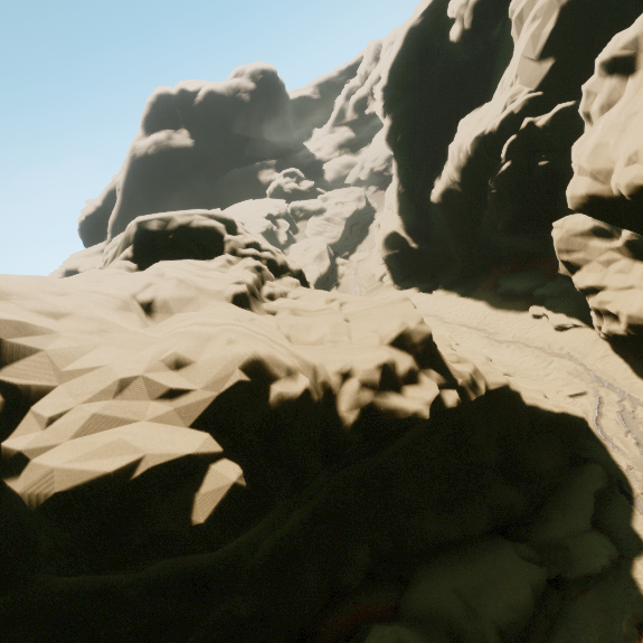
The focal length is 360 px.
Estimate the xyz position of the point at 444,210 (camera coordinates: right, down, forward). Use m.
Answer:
(9.08, -8.26, 26.82)

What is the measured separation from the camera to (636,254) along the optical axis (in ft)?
43.4

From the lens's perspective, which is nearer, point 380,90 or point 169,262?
point 169,262

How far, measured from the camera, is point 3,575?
4003 millimetres

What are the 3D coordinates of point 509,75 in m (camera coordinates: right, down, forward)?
(10.41, -13.72, 20.04)

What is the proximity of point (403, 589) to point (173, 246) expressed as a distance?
37.2 ft

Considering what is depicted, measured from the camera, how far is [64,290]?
6.33 meters

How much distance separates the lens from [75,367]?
4852mm

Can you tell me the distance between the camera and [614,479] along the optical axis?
11.2m

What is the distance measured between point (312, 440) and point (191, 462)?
244cm

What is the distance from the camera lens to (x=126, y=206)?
2871 inches

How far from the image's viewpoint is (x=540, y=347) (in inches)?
722

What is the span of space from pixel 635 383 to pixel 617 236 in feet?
18.1

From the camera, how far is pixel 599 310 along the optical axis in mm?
14520

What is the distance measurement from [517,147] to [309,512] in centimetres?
1970

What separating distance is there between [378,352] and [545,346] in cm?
1429

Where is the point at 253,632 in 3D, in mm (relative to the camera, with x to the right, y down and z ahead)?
(-1486, 6666, 7794)

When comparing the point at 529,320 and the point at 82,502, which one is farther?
the point at 529,320

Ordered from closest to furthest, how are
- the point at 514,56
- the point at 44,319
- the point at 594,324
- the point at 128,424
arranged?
the point at 128,424 < the point at 44,319 < the point at 594,324 < the point at 514,56

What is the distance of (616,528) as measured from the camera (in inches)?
389

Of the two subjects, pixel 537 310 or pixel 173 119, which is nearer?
pixel 537 310

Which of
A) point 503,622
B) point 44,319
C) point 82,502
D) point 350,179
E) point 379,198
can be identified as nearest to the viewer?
point 82,502

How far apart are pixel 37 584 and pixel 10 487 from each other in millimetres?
1776
